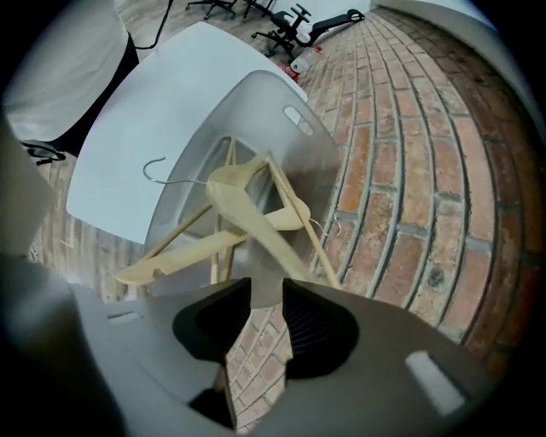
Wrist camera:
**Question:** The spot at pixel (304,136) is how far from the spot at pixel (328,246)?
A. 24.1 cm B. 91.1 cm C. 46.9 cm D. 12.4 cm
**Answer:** A

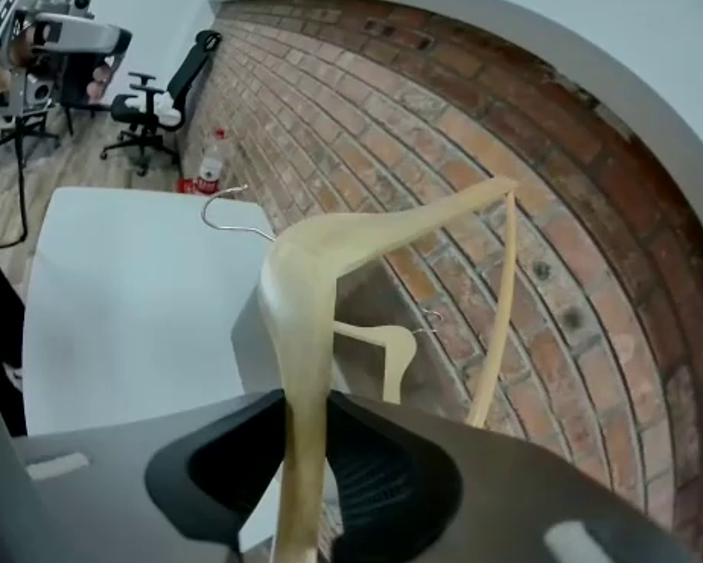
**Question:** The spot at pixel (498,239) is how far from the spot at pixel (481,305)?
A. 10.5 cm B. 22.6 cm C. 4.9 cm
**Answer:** A

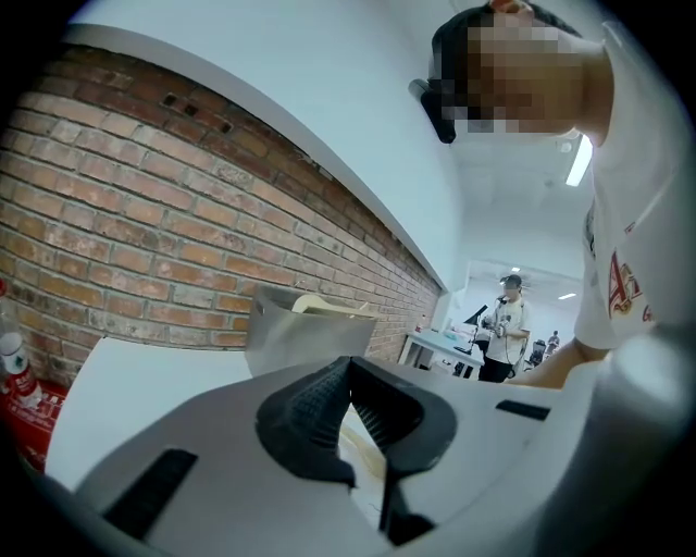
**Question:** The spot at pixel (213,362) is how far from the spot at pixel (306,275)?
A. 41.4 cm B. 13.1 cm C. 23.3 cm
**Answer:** A

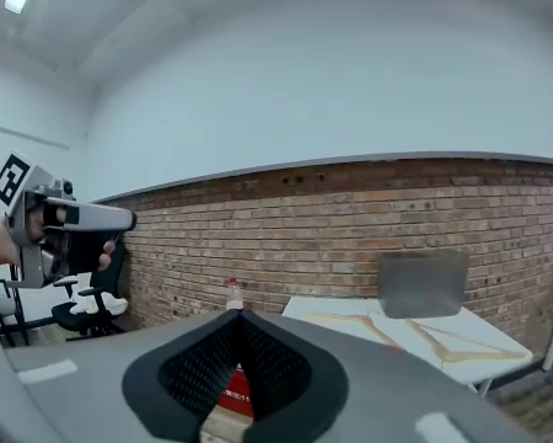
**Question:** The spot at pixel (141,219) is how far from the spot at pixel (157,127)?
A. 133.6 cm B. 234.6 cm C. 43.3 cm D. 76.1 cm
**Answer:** D

